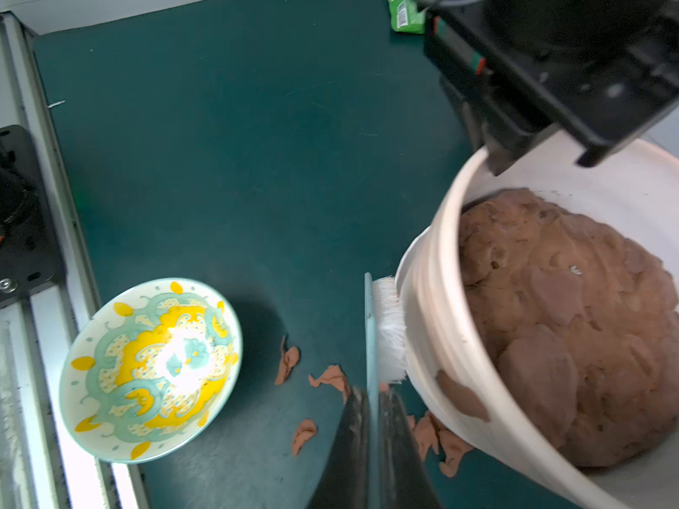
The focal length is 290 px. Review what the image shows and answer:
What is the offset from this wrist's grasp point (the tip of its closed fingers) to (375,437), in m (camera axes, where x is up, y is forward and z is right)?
(0.006, -0.024, 0.000)

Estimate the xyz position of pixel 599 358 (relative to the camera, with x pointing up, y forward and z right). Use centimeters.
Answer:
(-6.4, 17.4, 17.1)

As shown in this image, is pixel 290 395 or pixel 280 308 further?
pixel 280 308

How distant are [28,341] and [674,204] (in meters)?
0.540

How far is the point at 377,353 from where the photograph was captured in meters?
0.100

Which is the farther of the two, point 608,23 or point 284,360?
point 284,360

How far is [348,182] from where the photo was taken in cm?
36.8

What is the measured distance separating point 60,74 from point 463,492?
26.09 inches

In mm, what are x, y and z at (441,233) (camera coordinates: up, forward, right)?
(10, 140, 52)

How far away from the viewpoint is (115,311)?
245 mm

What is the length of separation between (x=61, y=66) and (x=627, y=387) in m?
0.690

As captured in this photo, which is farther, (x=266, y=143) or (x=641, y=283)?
(x=266, y=143)

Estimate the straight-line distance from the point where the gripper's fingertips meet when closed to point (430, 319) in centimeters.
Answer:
6.9

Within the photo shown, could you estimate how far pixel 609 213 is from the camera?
211 millimetres

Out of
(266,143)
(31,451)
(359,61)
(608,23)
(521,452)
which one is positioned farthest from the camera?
(359,61)

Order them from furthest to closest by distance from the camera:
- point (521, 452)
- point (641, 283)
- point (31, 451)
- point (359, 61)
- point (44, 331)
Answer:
point (359, 61)
point (44, 331)
point (31, 451)
point (641, 283)
point (521, 452)

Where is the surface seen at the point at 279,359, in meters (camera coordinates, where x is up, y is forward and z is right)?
(-0.095, 0.286, -0.058)

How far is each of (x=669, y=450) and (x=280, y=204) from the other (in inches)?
14.49

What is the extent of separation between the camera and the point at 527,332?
17.6 centimetres

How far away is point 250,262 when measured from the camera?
12.68 inches

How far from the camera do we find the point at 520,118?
0.376ft

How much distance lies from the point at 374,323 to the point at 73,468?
0.302m

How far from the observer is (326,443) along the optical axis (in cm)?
26.0

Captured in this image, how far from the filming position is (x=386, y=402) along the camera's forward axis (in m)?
0.081

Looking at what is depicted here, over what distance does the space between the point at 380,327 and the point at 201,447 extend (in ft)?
0.792

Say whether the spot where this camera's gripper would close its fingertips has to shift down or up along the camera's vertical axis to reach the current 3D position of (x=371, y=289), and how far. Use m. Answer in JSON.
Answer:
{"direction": "up", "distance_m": 0.035}

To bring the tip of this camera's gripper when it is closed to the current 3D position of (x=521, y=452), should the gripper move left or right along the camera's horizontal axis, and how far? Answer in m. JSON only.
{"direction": "right", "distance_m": 0.067}
